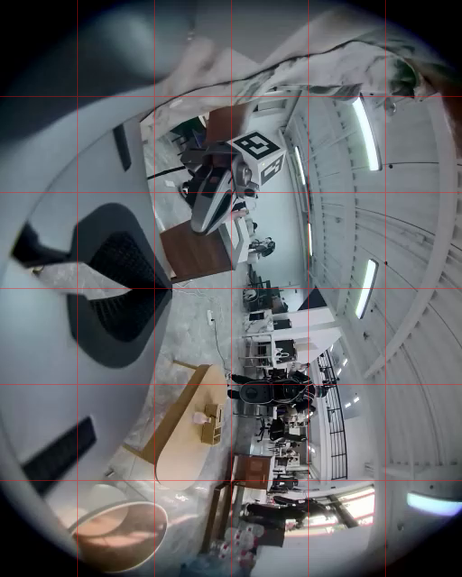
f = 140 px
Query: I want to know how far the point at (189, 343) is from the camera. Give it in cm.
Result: 158 cm
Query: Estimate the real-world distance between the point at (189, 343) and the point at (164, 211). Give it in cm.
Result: 166 cm
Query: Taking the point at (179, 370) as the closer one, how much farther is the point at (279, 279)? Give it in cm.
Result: 522 cm
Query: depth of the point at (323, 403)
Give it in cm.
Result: 538 cm
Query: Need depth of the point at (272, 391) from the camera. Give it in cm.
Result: 169 cm
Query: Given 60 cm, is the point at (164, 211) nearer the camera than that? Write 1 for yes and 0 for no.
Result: 0
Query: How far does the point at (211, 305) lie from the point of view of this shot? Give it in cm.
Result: 233 cm
